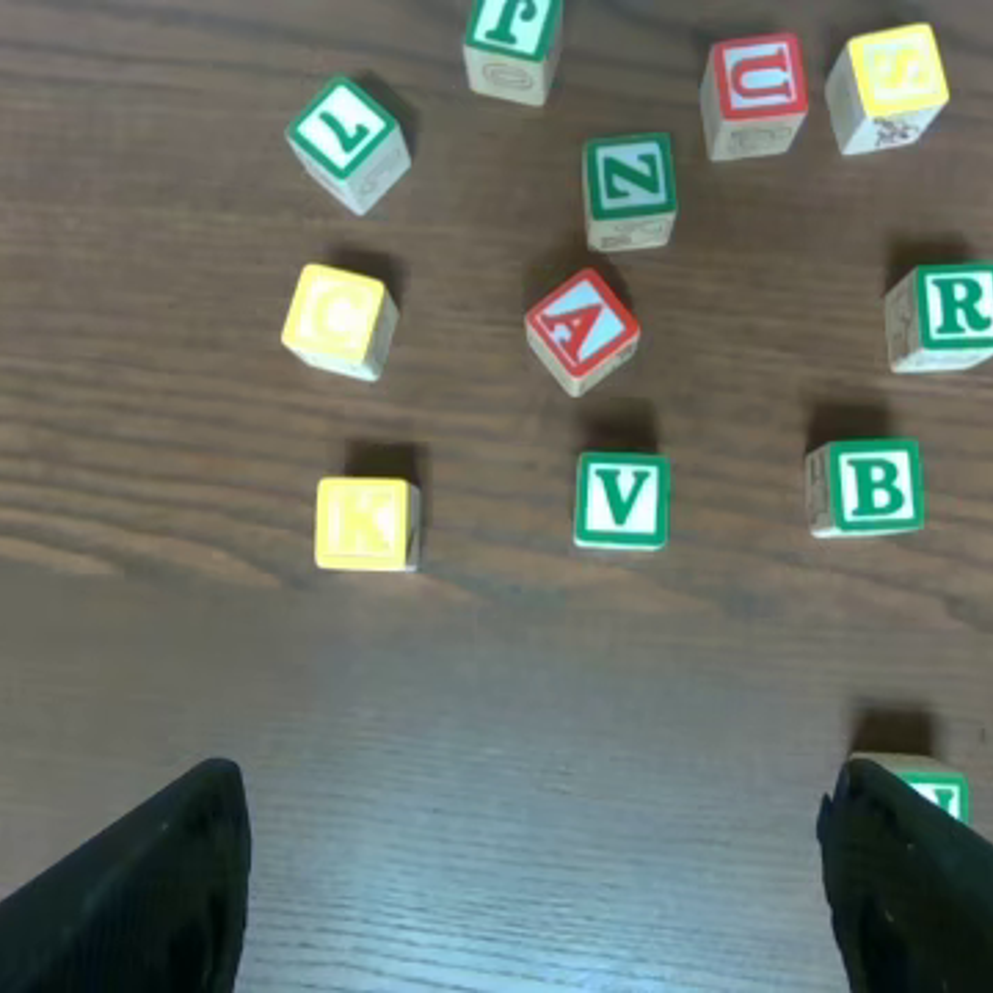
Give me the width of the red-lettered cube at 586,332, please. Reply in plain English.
The red-lettered cube at 586,332 measures 32 millimeters across.

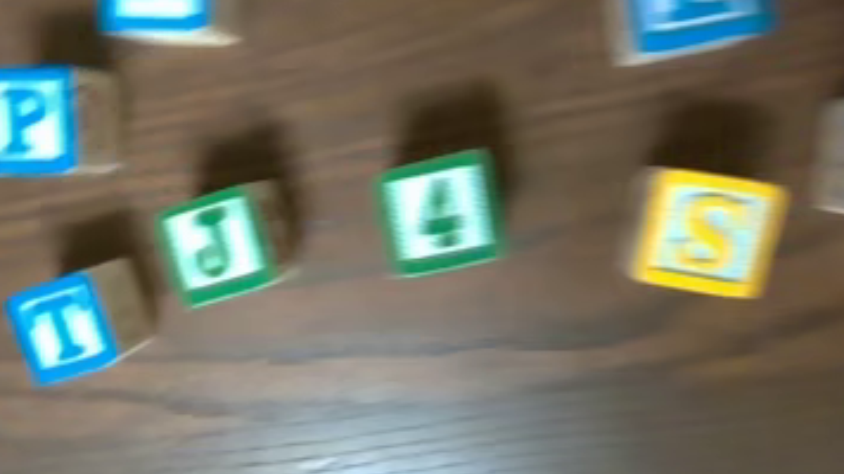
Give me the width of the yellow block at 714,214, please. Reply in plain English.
The yellow block at 714,214 measures 33 millimeters across.

